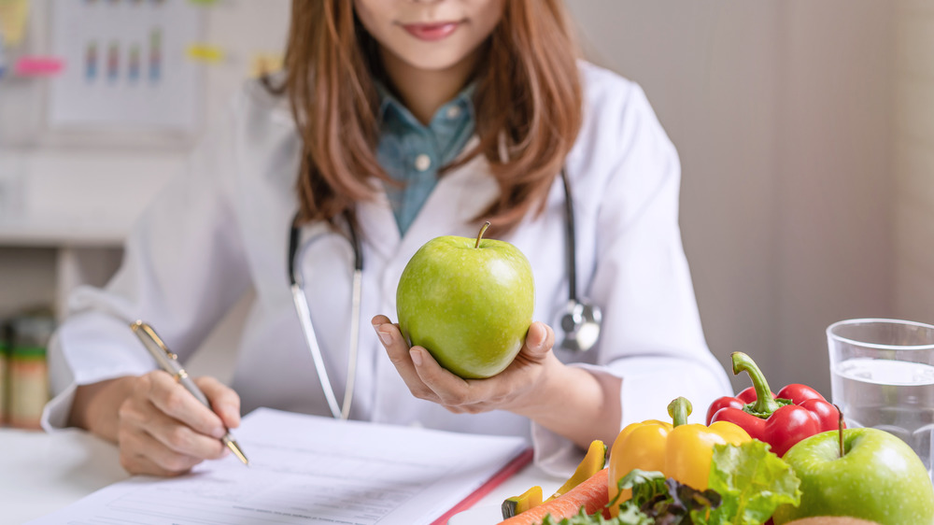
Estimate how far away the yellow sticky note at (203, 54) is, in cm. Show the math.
Edges: (187, 48), (225, 58)
Physical size ≈ 11.1 cm
Apparent size = √((225 - 187)² + (58 - 48)²) = 39 px
Focal length ≈ 820 px
Distance = focal length · physical size / apparent size = 820 · 11.1 / 39 = 233.4 cm
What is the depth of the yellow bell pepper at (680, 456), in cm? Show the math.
Edges: (609, 513), (748, 434)
Physical size ≈ 9.7 cm
Apparent size = √((748 - 609)² + (513 - 434)²) = 160 px
Distance = focal length · physical size / apparent size = 820 · 9.7 / 160 = 49.7 cm
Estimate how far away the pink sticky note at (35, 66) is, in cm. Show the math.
Edges: (13, 66), (64, 66)
Physical size ≈ 14.6 cm
Apparent size = 64 - 13 = 51 px
Distance = focal length · physical size / apparent size = 820 · 14.6 / 51 = 234.7 cm
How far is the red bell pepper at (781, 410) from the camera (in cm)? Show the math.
Edges: (733, 371), (839, 422)
Physical size ≈ 8.3 cm
Apparent size = √((839 - 733)² + (422 - 371)²) = 118 px
Distance = focal length · physical size / apparent size = 820 · 8.3 / 118 = 57.7 cm
